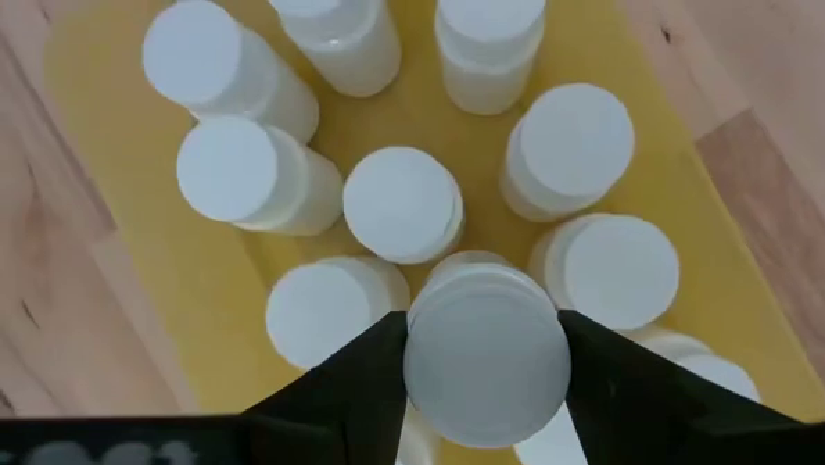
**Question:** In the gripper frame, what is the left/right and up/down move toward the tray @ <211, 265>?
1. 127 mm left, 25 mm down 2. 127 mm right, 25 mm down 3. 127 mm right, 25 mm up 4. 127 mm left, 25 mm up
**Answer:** 1

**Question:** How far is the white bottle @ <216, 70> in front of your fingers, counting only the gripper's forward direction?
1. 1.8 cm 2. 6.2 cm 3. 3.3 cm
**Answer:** 2

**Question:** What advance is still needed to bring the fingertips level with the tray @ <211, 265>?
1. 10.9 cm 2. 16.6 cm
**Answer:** 1

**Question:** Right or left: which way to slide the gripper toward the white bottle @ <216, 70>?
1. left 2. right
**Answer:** 1

